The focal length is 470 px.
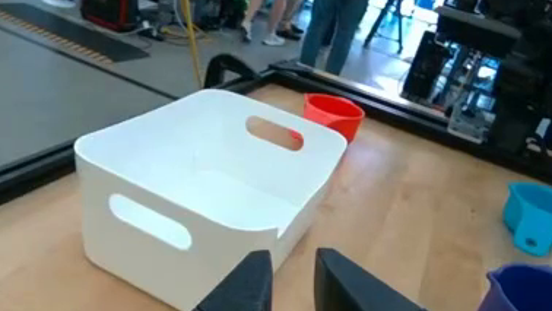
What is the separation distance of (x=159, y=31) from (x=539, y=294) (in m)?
4.13

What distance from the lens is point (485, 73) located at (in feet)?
2.48

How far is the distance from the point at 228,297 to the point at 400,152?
0.58 metres

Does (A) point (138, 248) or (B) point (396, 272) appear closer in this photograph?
(A) point (138, 248)

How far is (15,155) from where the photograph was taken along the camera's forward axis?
190.1 cm

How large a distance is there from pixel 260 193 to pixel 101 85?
2.64 meters

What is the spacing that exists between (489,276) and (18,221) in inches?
12.55

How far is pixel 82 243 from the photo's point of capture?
31.4cm

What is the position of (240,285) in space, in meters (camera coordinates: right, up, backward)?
(-0.007, -0.023, -0.083)

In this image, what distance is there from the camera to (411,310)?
7.4 cm

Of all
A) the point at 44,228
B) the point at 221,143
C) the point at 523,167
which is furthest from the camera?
the point at 523,167

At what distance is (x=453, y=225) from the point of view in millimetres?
479

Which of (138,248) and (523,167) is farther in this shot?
(523,167)

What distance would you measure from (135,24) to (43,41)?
35.80 inches

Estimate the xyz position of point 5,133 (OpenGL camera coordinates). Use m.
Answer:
(-1.204, 0.098, -2.037)

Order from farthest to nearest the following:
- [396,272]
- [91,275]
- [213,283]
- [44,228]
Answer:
1. [396,272]
2. [44,228]
3. [91,275]
4. [213,283]

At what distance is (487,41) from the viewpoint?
620mm

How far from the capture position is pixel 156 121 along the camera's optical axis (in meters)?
0.36

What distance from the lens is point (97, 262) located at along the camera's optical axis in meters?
0.29

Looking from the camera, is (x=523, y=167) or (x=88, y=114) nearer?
(x=523, y=167)

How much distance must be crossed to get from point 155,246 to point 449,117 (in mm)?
642

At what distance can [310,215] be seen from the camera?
14.63 inches

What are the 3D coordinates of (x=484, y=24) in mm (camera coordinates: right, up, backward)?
(252, 158, -602)
